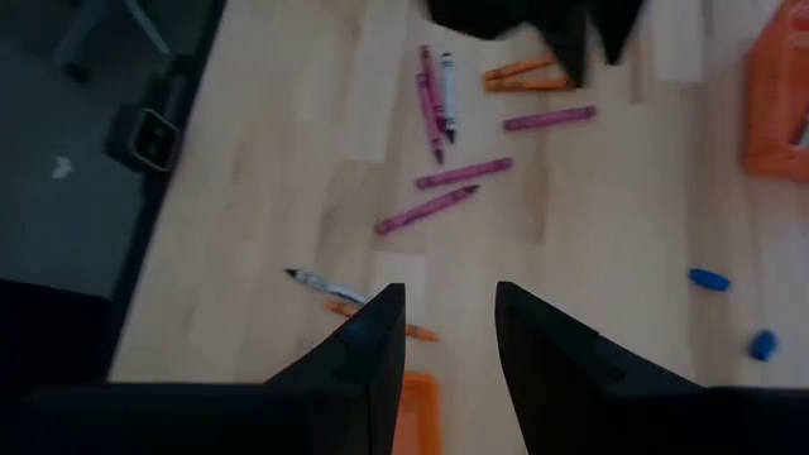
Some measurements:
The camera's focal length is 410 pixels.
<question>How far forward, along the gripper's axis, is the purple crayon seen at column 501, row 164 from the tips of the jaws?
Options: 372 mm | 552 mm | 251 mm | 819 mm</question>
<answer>251 mm</answer>
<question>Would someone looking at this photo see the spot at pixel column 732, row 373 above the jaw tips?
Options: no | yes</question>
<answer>no</answer>
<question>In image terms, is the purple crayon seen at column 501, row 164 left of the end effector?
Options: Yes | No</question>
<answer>No</answer>
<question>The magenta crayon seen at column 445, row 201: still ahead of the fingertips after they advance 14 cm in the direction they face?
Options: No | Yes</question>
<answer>Yes</answer>
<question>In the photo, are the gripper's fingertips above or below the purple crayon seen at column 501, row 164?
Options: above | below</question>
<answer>below</answer>
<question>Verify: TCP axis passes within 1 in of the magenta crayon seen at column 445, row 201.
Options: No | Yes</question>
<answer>No</answer>
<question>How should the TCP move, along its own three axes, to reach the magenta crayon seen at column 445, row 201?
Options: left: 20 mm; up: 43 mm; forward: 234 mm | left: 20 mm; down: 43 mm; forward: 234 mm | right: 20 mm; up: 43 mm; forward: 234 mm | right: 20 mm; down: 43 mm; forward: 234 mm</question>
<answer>right: 20 mm; down: 43 mm; forward: 234 mm</answer>
